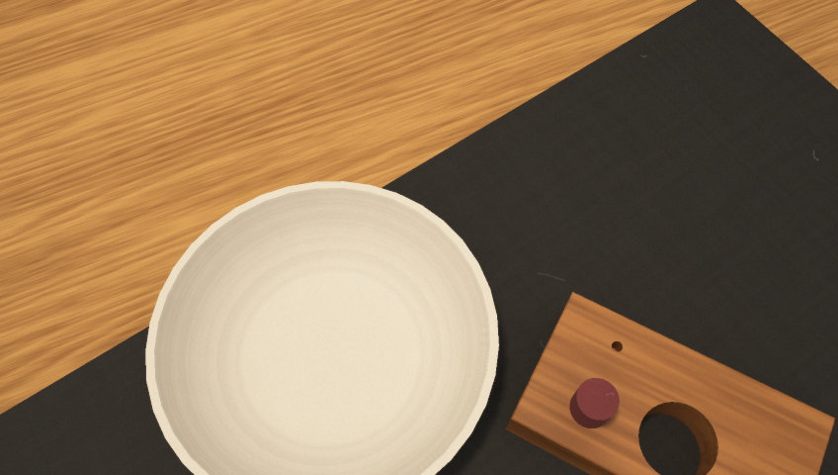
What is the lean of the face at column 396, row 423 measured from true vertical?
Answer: 66°
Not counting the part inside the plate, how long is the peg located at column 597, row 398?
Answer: 1.3 cm
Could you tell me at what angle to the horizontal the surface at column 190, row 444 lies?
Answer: 62°
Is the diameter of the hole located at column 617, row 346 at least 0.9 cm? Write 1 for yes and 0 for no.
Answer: 0
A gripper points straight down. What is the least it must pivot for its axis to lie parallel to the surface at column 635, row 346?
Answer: 90°
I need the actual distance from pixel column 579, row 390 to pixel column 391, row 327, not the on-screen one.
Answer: 7.7 cm
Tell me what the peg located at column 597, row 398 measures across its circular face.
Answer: 1.4 cm
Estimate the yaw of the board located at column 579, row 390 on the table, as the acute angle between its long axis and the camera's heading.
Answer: 60°
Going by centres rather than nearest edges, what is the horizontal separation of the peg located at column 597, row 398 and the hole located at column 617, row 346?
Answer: 2.5 cm
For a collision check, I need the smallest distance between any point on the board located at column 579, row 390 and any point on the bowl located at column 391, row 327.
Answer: 1.3 cm
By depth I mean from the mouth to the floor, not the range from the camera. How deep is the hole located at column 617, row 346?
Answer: 0.8 cm
